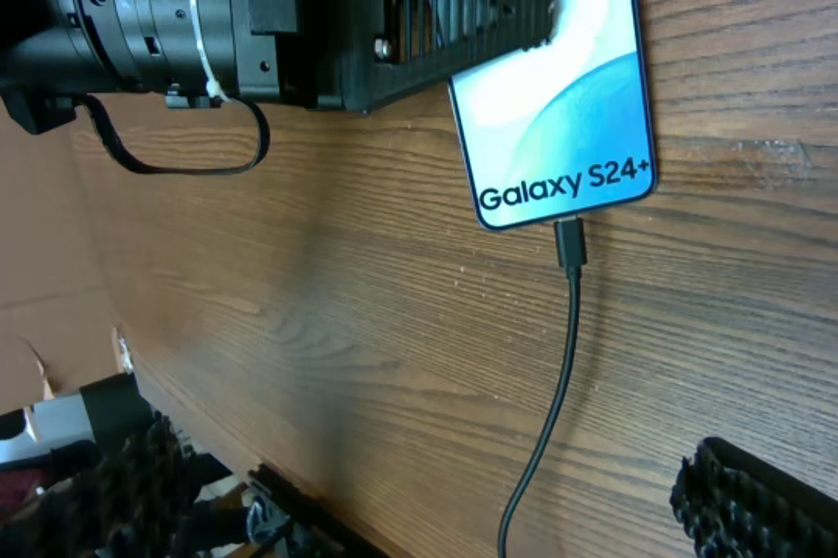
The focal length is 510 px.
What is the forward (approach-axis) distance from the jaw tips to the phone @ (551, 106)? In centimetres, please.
around 14.7 cm
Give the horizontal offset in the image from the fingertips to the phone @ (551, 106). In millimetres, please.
42 mm to the right
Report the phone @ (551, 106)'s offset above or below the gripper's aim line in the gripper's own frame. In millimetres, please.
49 mm up
